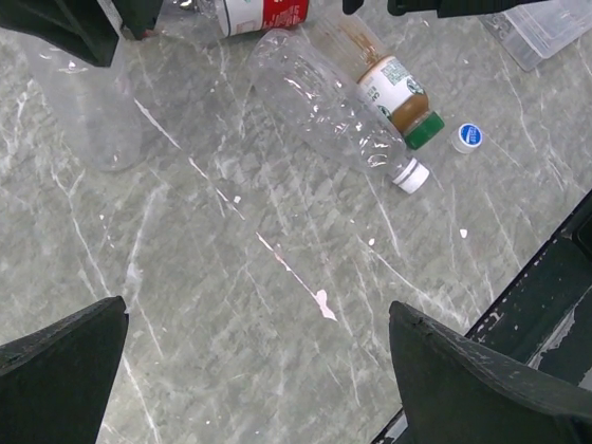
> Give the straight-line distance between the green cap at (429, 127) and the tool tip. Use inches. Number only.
15.2
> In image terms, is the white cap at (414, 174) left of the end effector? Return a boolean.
false
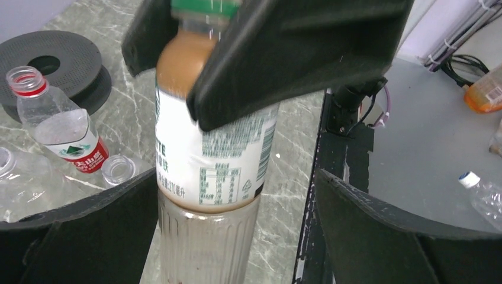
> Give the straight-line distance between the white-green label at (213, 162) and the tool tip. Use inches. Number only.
2.1
